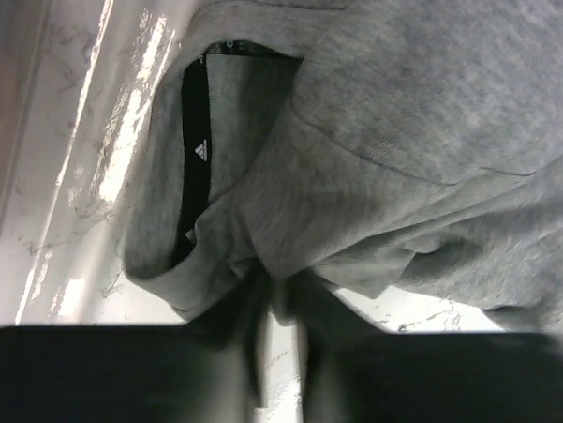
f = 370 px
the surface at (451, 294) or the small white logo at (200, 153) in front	The small white logo at (200, 153).
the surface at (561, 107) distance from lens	11.9 cm.
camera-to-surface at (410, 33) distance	10.7 cm.
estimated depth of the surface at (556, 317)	16.2 cm.
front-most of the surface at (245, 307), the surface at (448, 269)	The surface at (245, 307).
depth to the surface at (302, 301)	9.7 cm.
